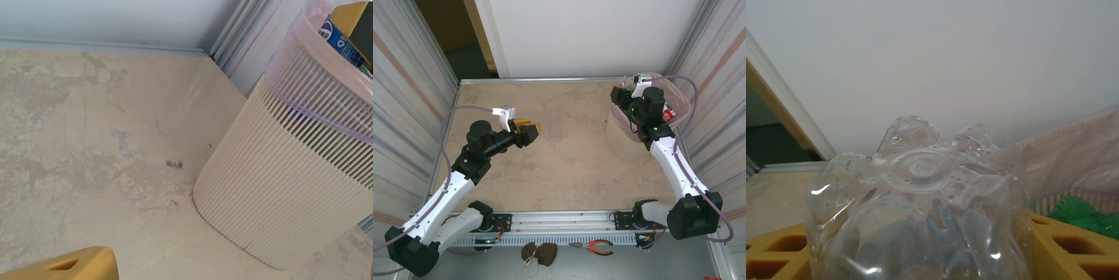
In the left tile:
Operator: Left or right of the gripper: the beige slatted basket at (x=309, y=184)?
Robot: right
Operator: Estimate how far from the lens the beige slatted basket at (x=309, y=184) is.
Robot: 447 millimeters
